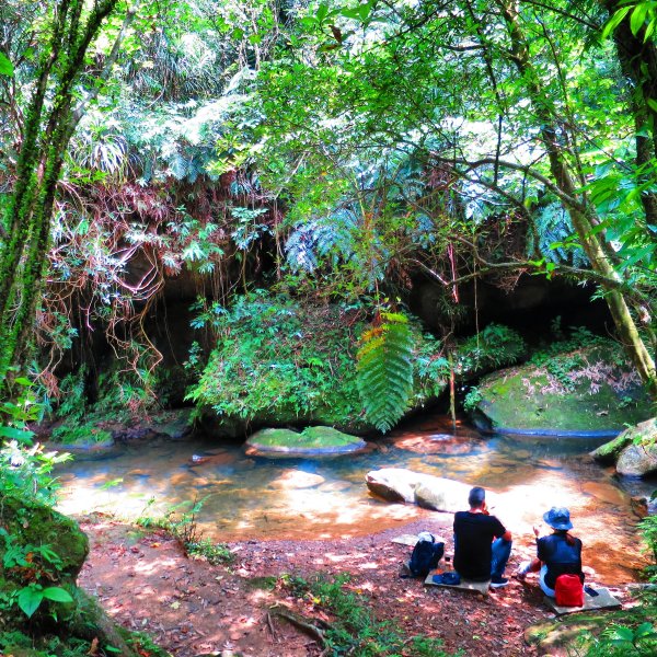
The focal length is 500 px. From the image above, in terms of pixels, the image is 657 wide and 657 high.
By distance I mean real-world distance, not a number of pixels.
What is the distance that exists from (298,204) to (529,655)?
357 cm

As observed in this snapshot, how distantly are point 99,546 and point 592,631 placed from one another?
4.04 meters

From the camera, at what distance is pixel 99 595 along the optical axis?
12.1ft

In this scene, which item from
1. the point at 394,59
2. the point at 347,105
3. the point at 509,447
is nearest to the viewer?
the point at 394,59

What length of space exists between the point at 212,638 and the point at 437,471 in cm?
532

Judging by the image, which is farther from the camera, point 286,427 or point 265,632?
point 286,427

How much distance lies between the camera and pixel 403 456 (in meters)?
8.59

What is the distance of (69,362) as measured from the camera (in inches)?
434

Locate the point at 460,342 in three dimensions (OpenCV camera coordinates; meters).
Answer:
(3.00, 0.31, 11.36)

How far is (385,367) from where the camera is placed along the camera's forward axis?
14.9ft

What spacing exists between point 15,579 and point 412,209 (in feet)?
10.2

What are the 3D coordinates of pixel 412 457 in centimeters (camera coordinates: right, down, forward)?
(143, 220, 852)

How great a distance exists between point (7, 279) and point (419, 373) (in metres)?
8.25

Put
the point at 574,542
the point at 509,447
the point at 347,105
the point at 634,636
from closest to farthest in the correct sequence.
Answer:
the point at 634,636, the point at 347,105, the point at 574,542, the point at 509,447

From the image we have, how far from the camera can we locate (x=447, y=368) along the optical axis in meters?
10.4

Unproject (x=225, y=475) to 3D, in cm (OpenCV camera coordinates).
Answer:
(-164, 234, 791)

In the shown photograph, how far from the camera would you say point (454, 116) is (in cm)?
376

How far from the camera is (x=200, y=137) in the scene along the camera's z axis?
890cm

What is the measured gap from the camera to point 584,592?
159 inches

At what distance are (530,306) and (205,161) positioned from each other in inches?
301

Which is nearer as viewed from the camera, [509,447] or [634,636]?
[634,636]

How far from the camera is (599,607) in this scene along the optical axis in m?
3.87
